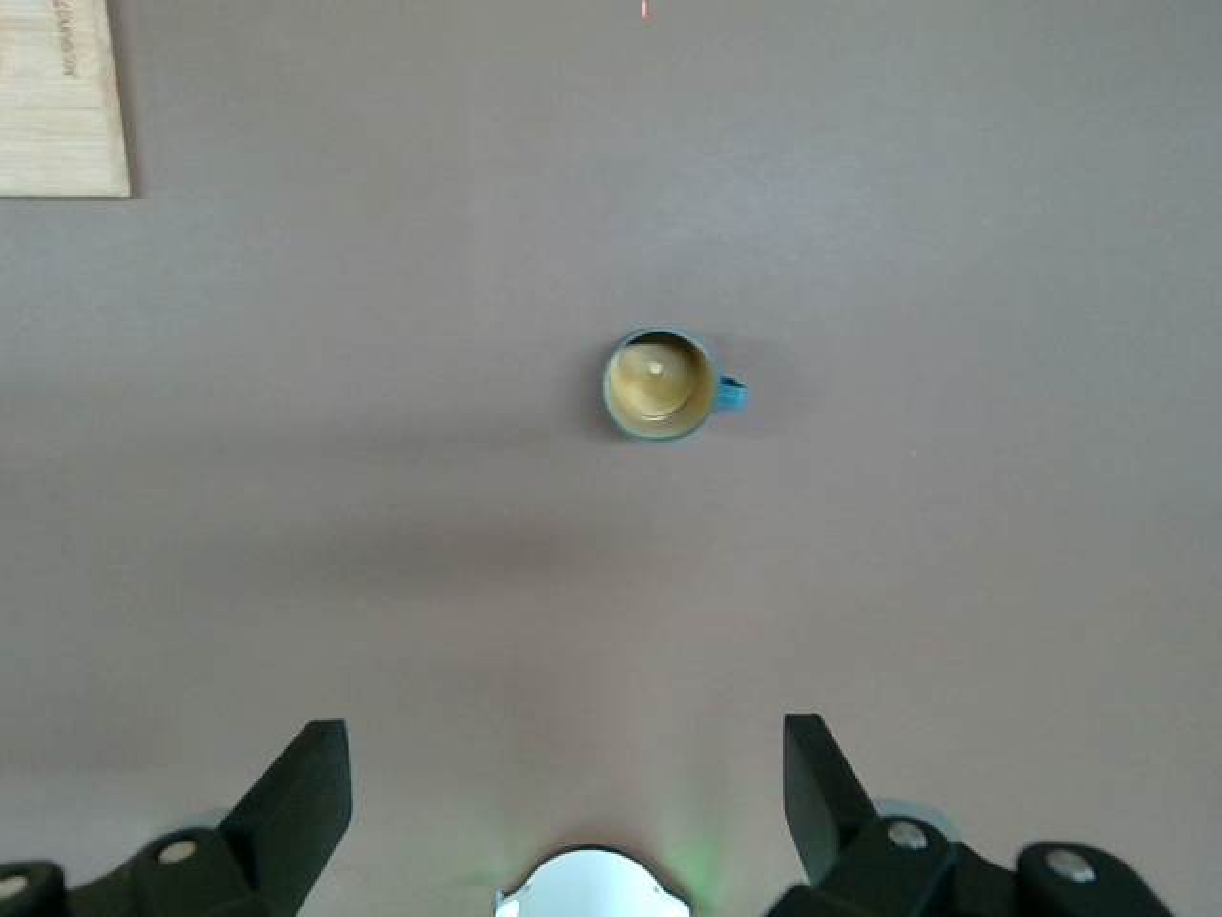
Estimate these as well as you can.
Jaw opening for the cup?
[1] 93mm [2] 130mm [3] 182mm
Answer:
[1] 93mm
